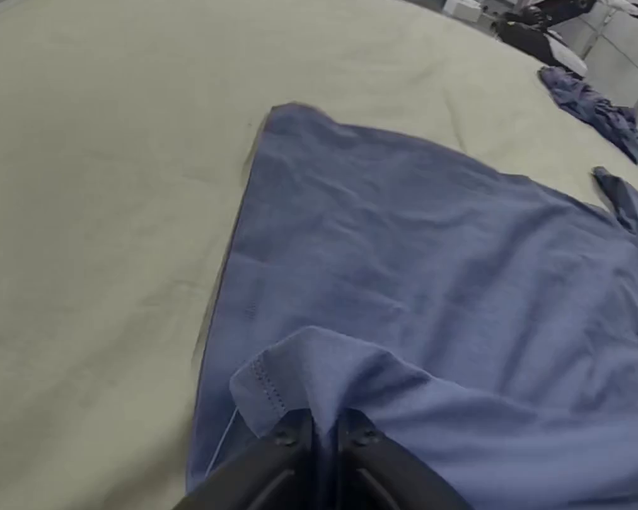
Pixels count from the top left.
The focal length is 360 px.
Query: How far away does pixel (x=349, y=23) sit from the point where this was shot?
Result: About 0.508 metres
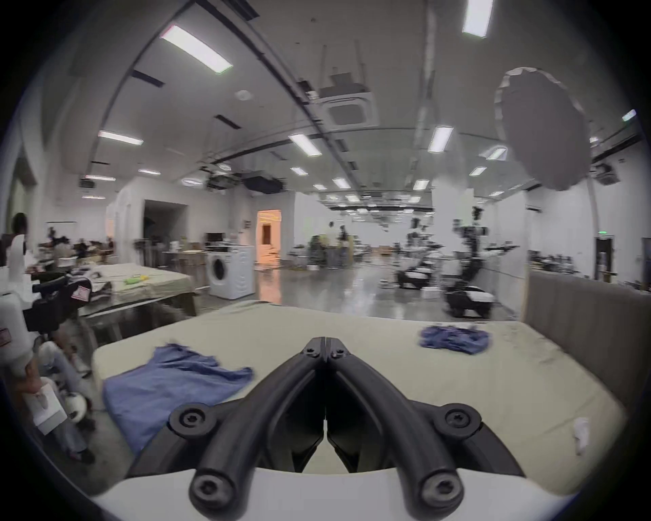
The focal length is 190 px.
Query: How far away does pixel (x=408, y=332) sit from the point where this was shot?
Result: About 0.883 metres
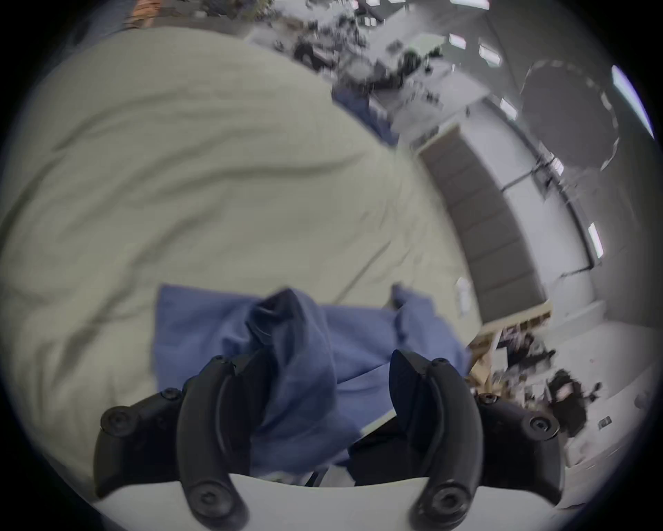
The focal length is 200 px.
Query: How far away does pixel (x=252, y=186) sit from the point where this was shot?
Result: About 0.186 metres
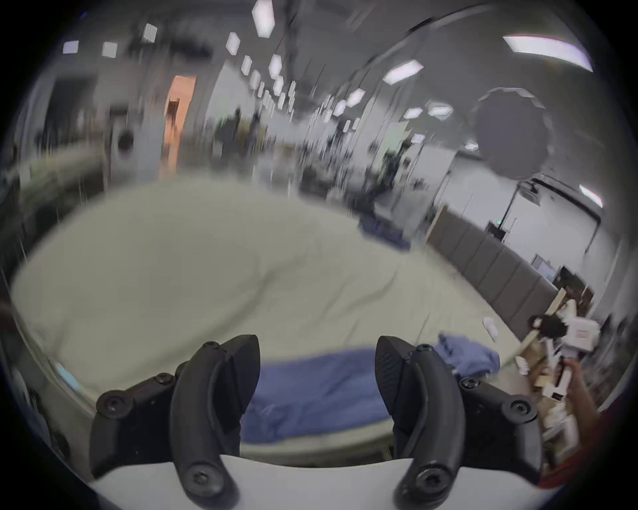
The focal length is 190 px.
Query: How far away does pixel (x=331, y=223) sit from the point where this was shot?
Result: About 0.913 metres
